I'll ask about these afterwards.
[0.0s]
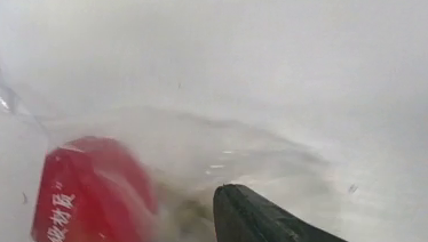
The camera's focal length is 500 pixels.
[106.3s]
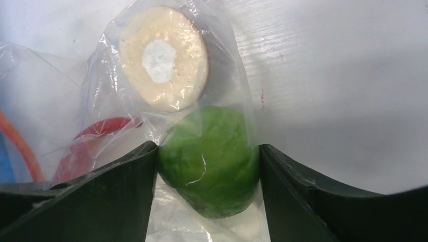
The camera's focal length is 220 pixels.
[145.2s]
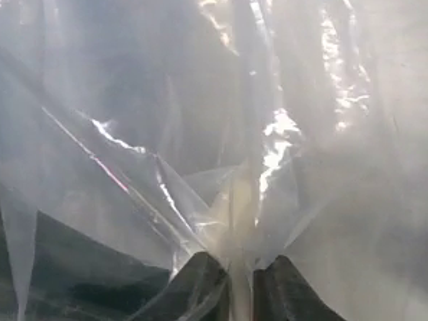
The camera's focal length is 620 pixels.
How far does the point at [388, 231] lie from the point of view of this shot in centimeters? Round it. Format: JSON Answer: {"result_cm": 14}
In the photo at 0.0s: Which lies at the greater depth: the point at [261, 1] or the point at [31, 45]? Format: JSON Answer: {"result": "point at [31, 45]"}
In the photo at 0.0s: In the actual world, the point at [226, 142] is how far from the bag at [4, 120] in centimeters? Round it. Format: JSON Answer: {"result_cm": 22}
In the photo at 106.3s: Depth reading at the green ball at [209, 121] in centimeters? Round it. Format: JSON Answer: {"result_cm": 12}
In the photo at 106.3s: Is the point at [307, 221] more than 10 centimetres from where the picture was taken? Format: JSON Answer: {"result": false}
